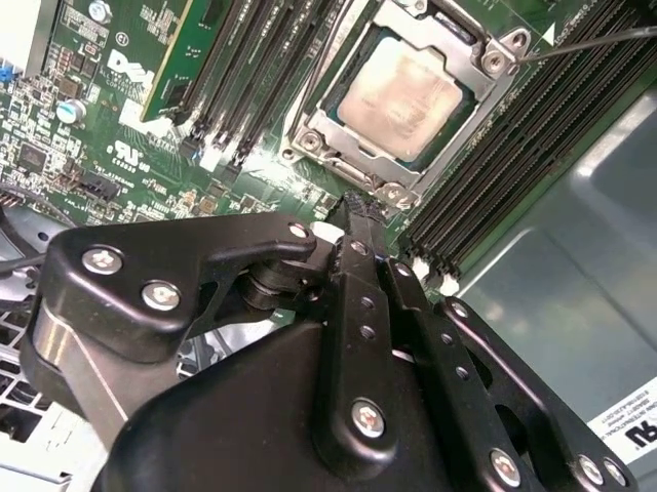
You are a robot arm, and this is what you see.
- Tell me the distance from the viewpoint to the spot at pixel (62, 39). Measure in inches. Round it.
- 7 inches
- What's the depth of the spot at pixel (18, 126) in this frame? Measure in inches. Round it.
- 7 inches
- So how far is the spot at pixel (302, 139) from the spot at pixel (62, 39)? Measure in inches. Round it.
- 4 inches
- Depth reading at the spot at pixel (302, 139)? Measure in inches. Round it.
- 7 inches
